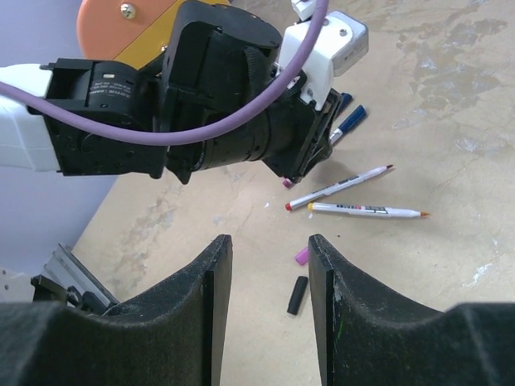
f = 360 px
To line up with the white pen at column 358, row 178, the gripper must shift right.
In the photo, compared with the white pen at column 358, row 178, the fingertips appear lower.
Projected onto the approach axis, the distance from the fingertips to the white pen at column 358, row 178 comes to 20 cm.
